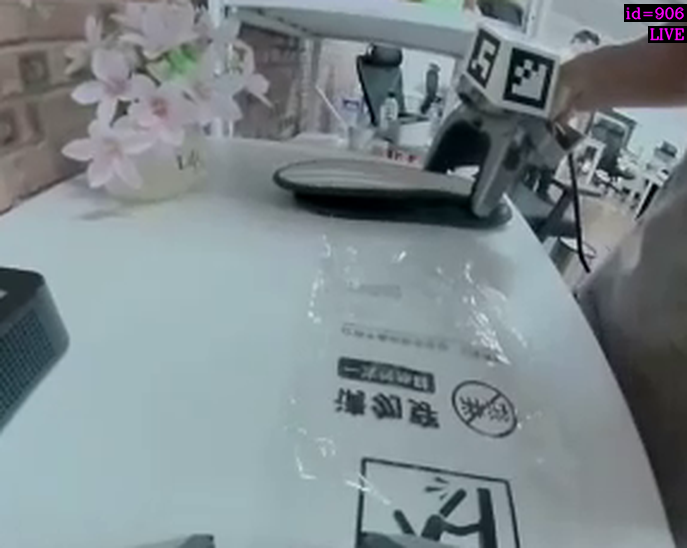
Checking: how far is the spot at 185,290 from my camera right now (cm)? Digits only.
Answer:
23.4
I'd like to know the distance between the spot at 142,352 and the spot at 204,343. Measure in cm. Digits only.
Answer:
3.7
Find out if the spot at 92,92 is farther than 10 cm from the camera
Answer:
yes
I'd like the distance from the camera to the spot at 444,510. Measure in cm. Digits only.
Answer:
13.3
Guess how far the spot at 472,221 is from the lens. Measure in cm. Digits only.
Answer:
43.7
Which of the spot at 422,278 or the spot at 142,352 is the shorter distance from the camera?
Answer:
spot at 142,352
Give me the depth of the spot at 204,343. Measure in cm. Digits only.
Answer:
19.5
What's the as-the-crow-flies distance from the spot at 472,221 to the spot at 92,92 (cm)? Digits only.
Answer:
42.2
